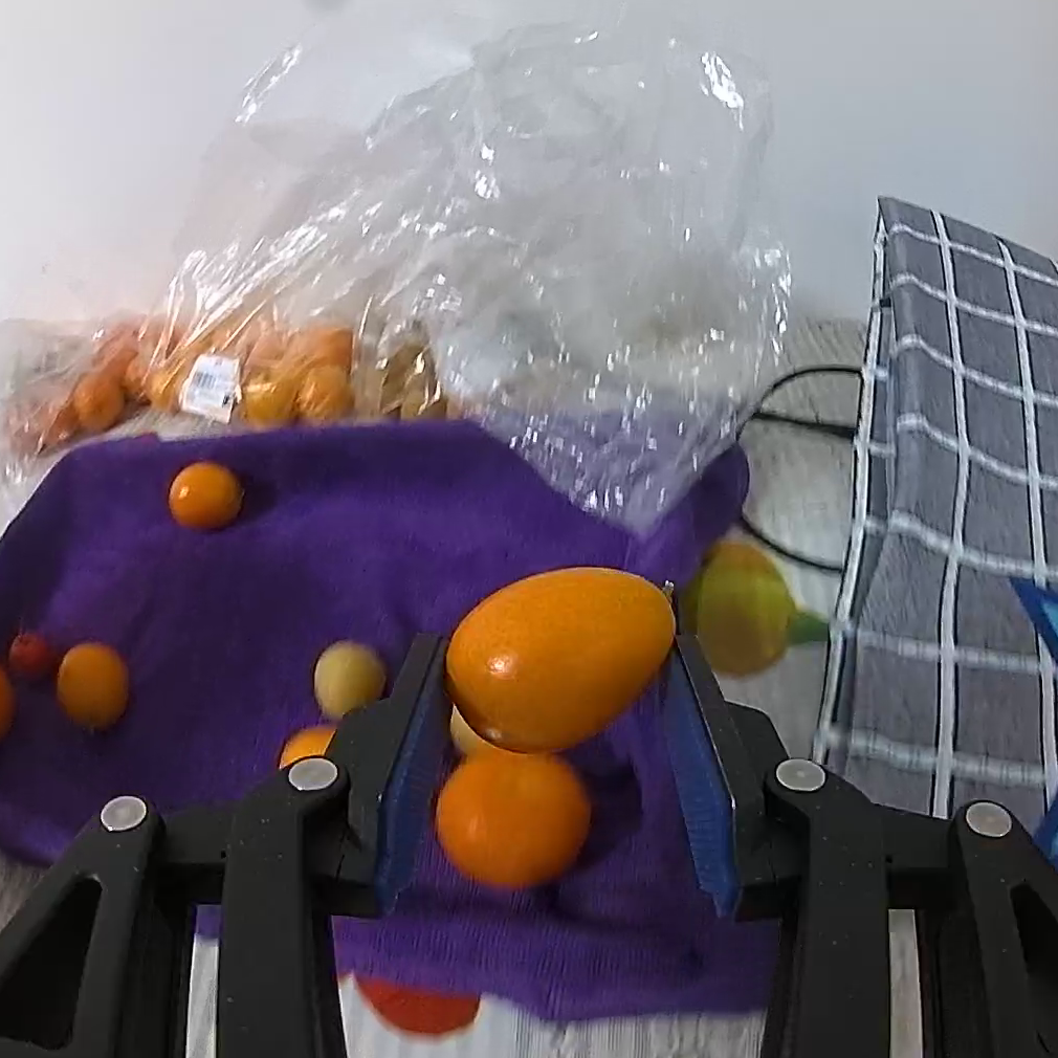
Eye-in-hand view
Left/right direction to push the bigger orange located at 557,653 to the purple towel located at 366,534: left.
The bigger orange located at 557,653 is the target; the vertical direction the oval orange fruit located at 511,818 needs to travel in the image is up.
Given the location of the oval orange fruit located at 511,818, the move that brings the purple towel located at 366,534 there in camera terms is 0.071 metres right, 0.062 metres down and 0.124 metres back.
toward the purple towel located at 366,534, the camera-relative depth direction for the bigger orange located at 557,653: farther
